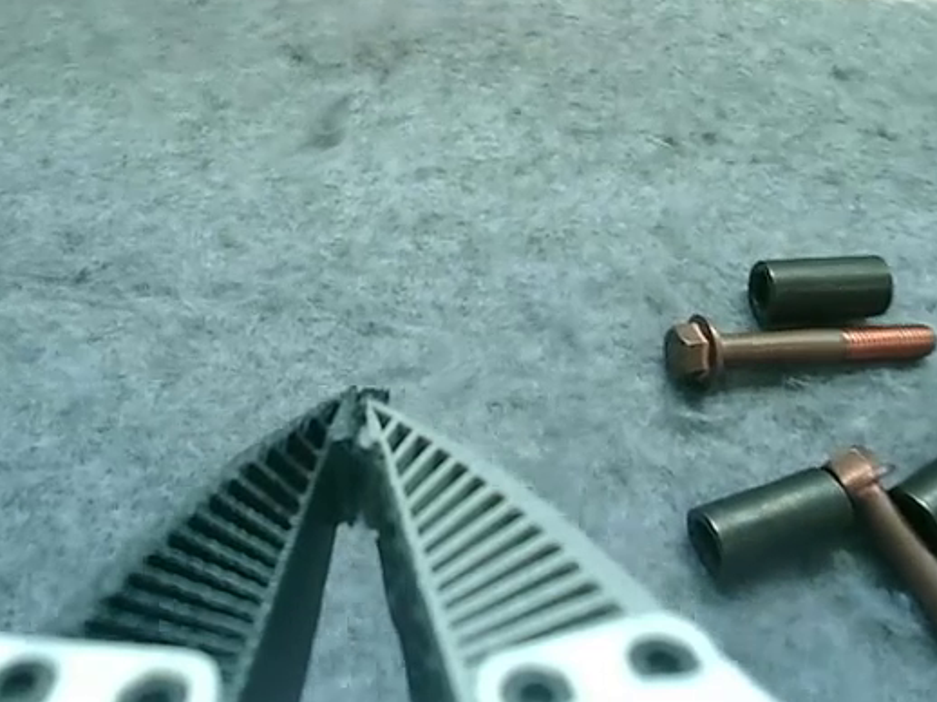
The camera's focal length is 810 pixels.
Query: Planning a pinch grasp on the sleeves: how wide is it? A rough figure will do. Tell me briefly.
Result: Roughly 2 cm.
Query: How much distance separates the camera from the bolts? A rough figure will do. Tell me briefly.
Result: Approximately 23 cm.
